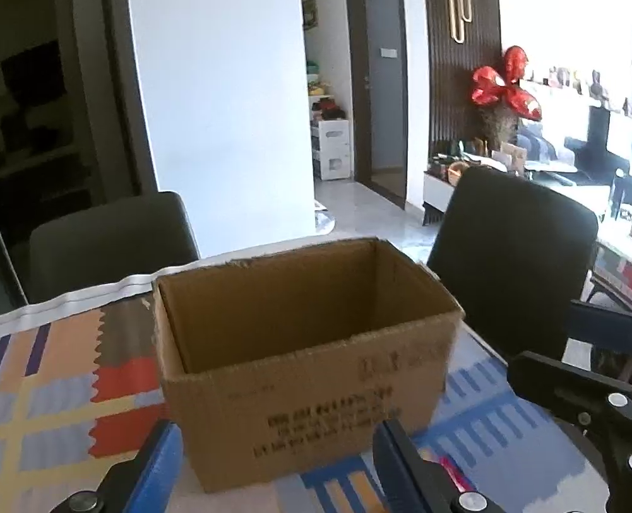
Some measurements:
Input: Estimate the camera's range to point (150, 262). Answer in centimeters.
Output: 75.9 cm
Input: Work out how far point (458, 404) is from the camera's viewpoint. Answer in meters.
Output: 0.381 m
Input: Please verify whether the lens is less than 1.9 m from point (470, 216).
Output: Yes
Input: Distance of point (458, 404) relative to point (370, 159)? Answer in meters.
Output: 3.540 m
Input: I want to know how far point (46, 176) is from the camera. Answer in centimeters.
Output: 265.3 cm
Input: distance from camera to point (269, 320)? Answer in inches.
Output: 15.6 in
